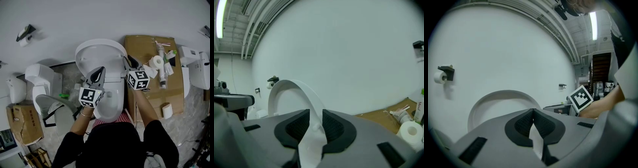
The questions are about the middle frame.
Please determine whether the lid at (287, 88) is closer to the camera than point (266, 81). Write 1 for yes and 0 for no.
1
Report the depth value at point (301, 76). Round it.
49 centimetres, roughly.
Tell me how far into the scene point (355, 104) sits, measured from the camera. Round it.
36 centimetres.
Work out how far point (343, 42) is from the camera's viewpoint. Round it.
I'd estimate 33 centimetres.
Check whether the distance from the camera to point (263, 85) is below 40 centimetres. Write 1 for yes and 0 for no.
0
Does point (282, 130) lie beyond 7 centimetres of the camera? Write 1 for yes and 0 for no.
0
